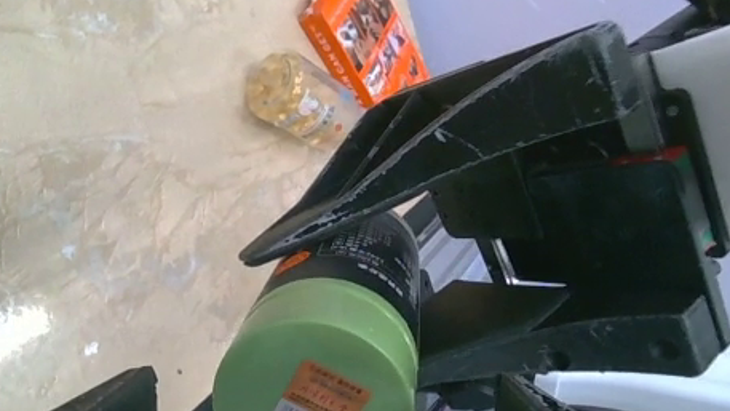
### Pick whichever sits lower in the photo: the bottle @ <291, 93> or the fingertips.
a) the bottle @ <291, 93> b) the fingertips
b) the fingertips

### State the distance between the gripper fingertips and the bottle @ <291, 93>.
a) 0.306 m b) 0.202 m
a) 0.306 m

